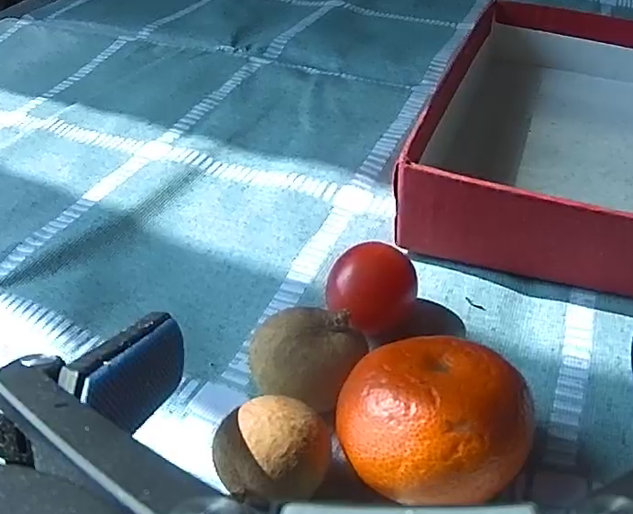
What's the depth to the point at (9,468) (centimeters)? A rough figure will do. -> 7 centimetres
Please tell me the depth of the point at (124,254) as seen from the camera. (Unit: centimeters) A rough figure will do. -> 23 centimetres
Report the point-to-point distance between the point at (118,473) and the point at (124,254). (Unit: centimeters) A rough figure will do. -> 16 centimetres
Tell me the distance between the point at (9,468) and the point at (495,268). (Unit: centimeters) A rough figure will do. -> 17 centimetres
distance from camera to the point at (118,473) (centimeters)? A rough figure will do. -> 8 centimetres
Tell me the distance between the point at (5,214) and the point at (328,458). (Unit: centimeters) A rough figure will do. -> 16 centimetres
